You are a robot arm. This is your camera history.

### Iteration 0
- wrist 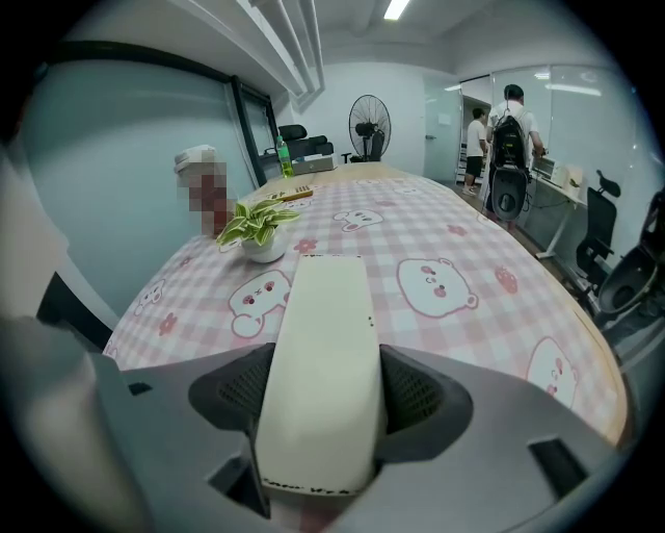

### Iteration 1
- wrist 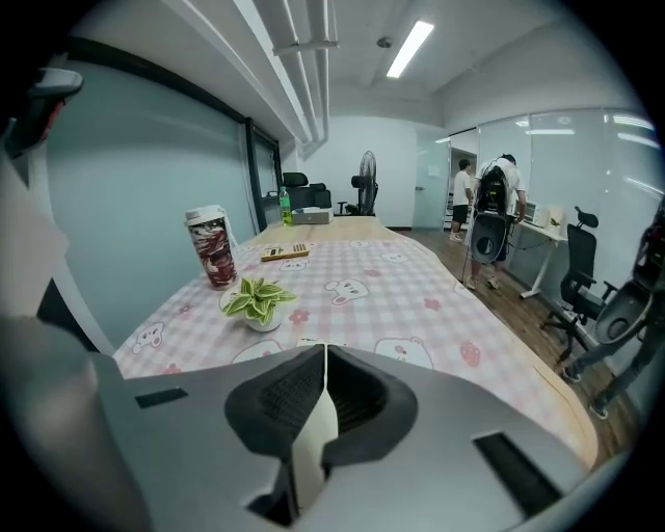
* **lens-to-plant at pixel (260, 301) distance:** 0.187 m
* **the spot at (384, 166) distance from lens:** 2.744 m
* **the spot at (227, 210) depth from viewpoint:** 1.079 m
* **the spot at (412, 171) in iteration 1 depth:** 2.759 m
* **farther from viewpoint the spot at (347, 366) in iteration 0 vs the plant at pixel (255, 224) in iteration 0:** the plant at pixel (255, 224) in iteration 0
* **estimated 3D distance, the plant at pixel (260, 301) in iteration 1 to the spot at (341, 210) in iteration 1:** 2.781 m
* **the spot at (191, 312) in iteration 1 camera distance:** 0.254 m
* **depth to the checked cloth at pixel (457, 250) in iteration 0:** 0.176 m
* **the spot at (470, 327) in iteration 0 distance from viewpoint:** 0.102 m
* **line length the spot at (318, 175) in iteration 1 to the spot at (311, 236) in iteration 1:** 2.714 m
